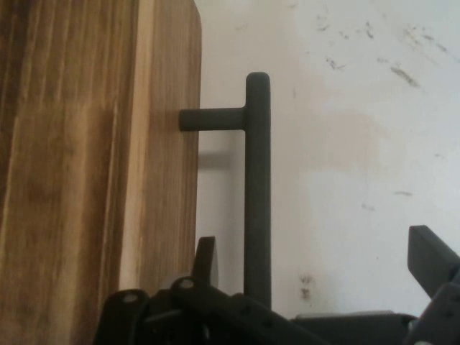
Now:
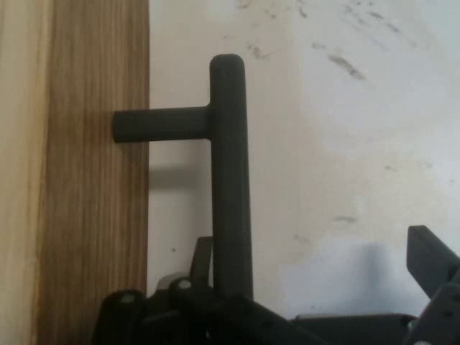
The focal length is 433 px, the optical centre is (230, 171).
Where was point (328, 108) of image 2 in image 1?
[389, 108]
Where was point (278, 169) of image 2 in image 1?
[349, 155]
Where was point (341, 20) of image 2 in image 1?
[401, 40]
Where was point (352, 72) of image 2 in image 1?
[409, 81]
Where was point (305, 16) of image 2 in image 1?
[372, 37]
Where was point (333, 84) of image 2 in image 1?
[394, 90]
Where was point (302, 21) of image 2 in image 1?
[369, 41]
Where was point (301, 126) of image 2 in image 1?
[367, 121]
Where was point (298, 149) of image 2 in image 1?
[365, 140]
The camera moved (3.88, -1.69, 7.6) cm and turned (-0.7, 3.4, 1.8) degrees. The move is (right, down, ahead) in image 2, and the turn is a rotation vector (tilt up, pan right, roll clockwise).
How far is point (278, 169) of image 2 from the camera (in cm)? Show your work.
Same point in image 1: (349, 155)
Lens distortion: small
With the camera's turn undone = (349, 155) rotated by (0.7, -3.4, -1.8) degrees = (321, 147)
Disparity in x = 321 − 278 = 43 px
Pixels from centre = 321 − 230 = 91 px
Depth = (focal length × move right − pixels from centre × move ahead) ÷ disparity = (433 × 3.88 − 91 × 7.6) ÷ 43 = (1680.04 − 691.6) ÷ 43 = 988.44 ÷ 43 = 23.0 cm
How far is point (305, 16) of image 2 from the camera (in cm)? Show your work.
Same point in image 1: (372, 37)
Lens distortion: small
With the camera's turn undone = (372, 37) rotated by (0.7, -3.4, -1.8) degrees = (340, 30)
Disparity in x = 340 − 305 = 35 px
Pixels from centre = 340 − 230 = 110 px
Depth = (focal length × move right − pixels from centre × move ahead) ÷ disparity = (433 × 3.88 − 110 × 7.6) ÷ 35 = (1680.04 − 836) ÷ 35 = 844.04 ÷ 35 = 24.1 cm
